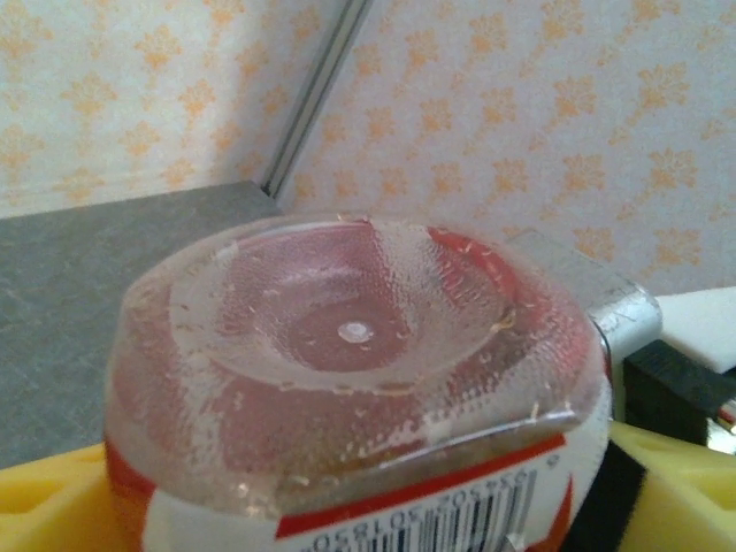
**Question:** Estimate how far from the lens the bottle at column 357, row 345 is. Use m.
**Answer:** 0.072m

**Question:** What depth does the camera see the patterned wall at column 552, row 138 at in m?
**Answer:** 0.579m

**Question:** How far is the point at column 518, row 121 from me, looking through this camera in m?
**Answer:** 0.597m

**Question:** depth of the point at column 181, row 231
Use m.
**Answer:** 0.646m

